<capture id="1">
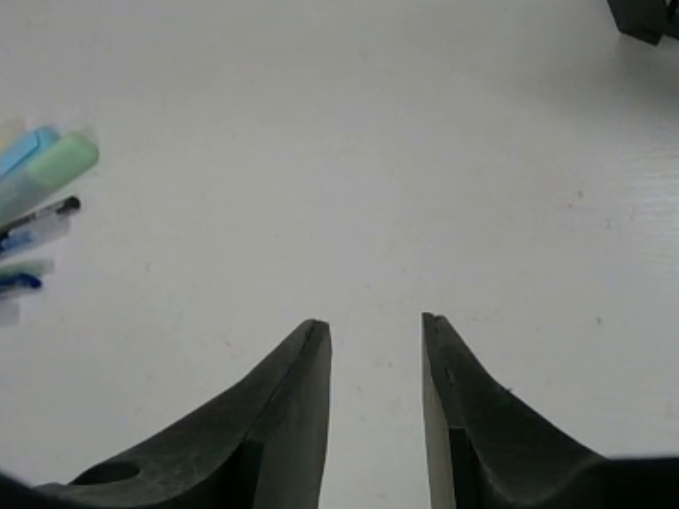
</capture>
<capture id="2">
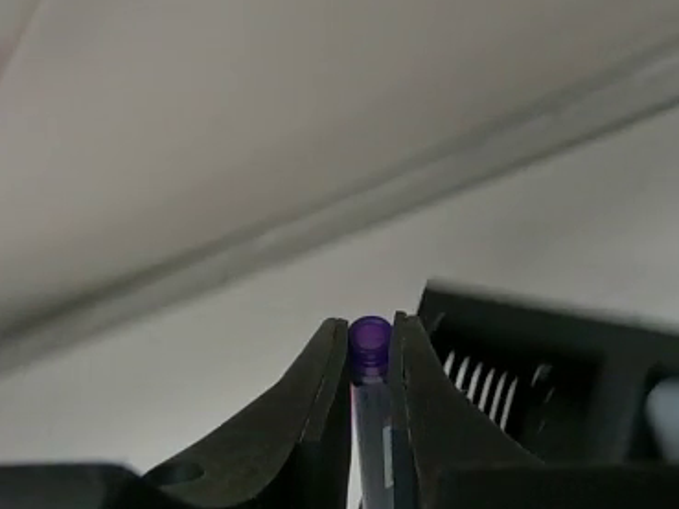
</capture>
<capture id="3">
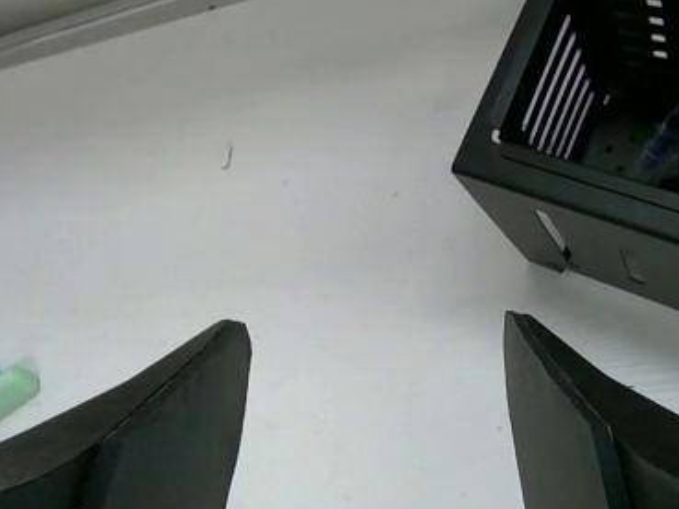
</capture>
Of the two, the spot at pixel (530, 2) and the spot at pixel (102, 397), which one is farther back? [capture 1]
The spot at pixel (102, 397)

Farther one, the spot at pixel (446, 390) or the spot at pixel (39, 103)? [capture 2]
The spot at pixel (39, 103)

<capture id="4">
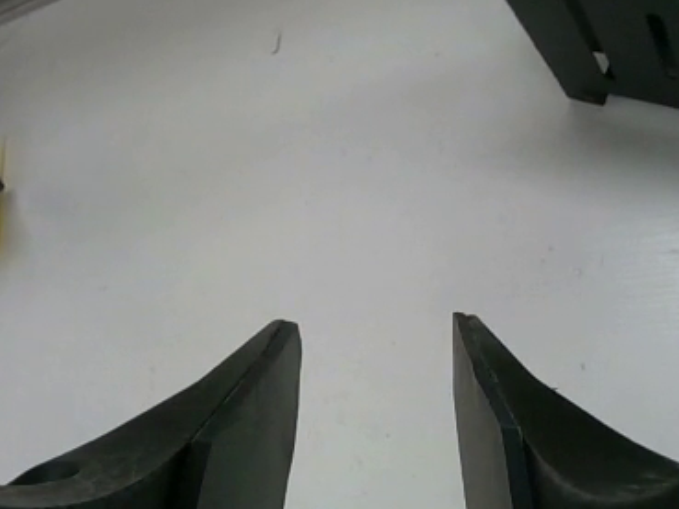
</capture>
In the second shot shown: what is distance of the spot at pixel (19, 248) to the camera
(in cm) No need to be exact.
62 centimeters

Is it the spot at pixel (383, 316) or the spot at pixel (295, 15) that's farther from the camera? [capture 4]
The spot at pixel (295, 15)

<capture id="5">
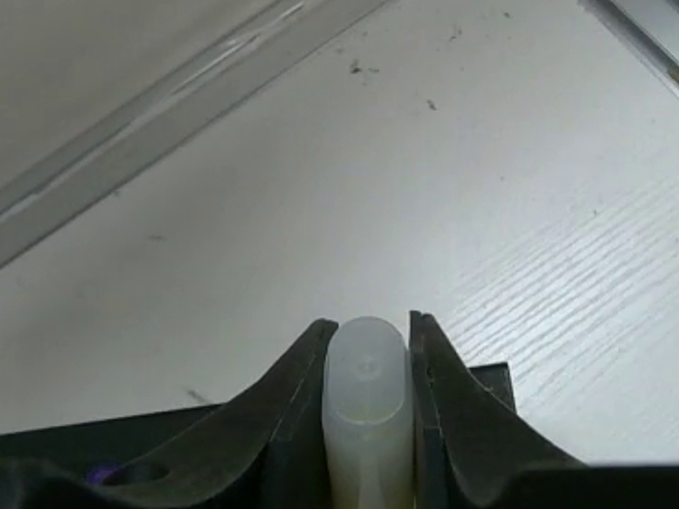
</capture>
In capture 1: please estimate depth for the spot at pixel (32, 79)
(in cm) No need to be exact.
53 centimeters

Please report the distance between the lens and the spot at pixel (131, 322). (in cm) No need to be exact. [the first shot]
46 centimeters

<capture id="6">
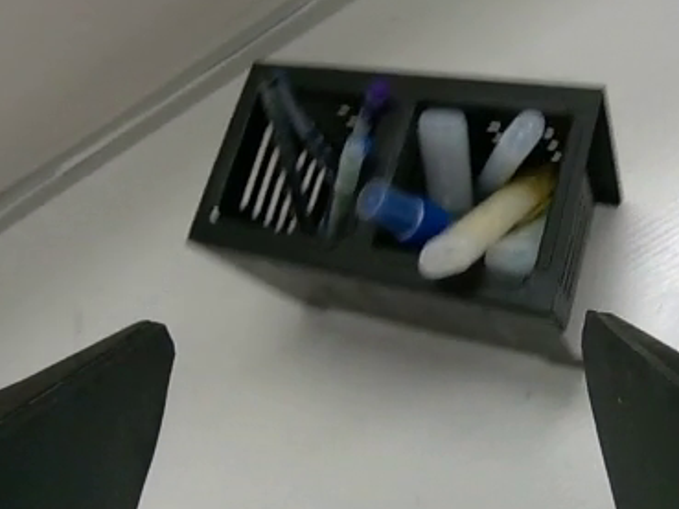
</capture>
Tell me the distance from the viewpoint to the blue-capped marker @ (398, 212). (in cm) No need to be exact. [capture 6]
32 centimeters

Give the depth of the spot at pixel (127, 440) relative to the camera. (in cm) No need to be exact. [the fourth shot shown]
9 centimeters

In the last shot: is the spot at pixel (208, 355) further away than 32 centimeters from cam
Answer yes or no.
Yes

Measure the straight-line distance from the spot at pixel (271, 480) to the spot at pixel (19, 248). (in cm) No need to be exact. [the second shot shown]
61 centimeters

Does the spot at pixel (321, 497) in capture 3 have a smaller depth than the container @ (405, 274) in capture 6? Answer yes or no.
No

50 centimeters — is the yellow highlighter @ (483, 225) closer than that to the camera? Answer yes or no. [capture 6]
Yes

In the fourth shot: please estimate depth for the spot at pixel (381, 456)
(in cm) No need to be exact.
37 centimeters

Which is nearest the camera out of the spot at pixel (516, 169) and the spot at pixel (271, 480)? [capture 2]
The spot at pixel (271, 480)

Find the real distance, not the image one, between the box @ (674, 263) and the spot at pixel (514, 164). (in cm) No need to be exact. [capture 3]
6 centimeters

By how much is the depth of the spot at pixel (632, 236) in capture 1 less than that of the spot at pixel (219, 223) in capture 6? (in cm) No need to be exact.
6 centimeters

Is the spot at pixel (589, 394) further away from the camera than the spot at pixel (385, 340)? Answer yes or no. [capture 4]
No

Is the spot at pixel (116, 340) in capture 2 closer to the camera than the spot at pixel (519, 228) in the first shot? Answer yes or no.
No

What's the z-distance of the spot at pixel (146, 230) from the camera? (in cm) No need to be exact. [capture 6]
56 centimeters

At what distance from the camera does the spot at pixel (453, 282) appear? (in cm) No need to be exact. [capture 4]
37 centimeters

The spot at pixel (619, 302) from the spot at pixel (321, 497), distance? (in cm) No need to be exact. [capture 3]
18 centimeters

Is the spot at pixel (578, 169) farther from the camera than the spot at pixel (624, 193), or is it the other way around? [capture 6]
The spot at pixel (624, 193)

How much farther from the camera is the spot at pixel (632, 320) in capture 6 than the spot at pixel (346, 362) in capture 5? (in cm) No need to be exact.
27 centimeters

